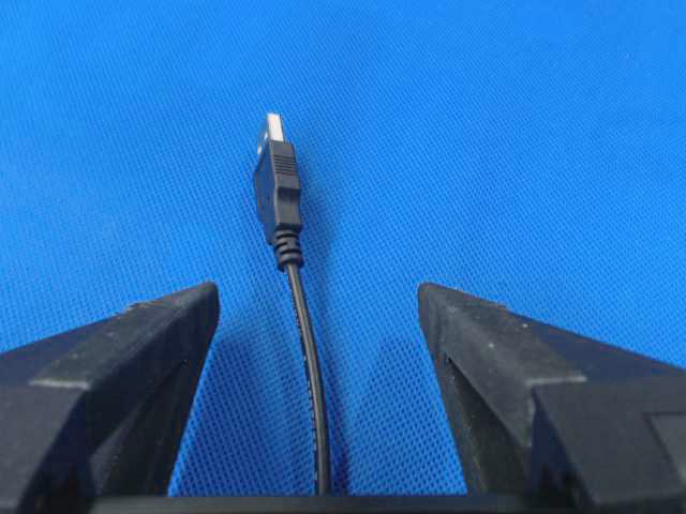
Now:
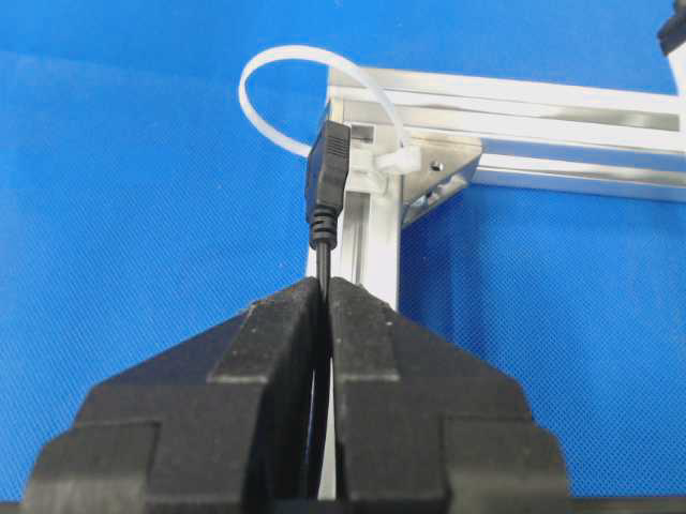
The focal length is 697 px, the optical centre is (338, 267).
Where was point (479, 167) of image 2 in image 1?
out of view
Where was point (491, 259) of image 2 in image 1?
out of view
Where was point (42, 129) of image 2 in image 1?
out of view
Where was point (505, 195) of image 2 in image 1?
out of view
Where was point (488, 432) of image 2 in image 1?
on the gripper
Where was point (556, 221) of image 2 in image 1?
out of view
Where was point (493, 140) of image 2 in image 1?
out of view
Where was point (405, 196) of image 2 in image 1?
out of view
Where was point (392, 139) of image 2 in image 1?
out of view
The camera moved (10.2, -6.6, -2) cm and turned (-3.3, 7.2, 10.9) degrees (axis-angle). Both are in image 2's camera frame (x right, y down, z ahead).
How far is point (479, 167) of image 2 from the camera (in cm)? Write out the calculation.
Same point in image 1: out of view, so can't triangulate
Depth ≈ 26.3 cm
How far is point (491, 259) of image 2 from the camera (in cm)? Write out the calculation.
Same point in image 1: out of view, so can't triangulate
Depth ≈ 25.7 cm
